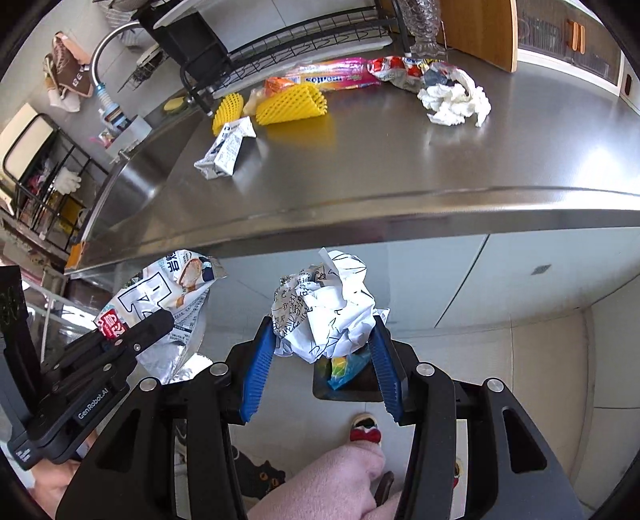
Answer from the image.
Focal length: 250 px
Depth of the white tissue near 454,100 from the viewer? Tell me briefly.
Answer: Close to 17.7 centimetres.
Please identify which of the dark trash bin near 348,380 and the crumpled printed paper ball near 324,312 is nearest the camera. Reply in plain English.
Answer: The crumpled printed paper ball, by the look of it.
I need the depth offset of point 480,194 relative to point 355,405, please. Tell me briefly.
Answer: -65.3 centimetres.
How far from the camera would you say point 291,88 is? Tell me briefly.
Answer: Roughly 23.3 centimetres.
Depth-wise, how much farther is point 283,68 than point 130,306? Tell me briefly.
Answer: 19.1 centimetres.
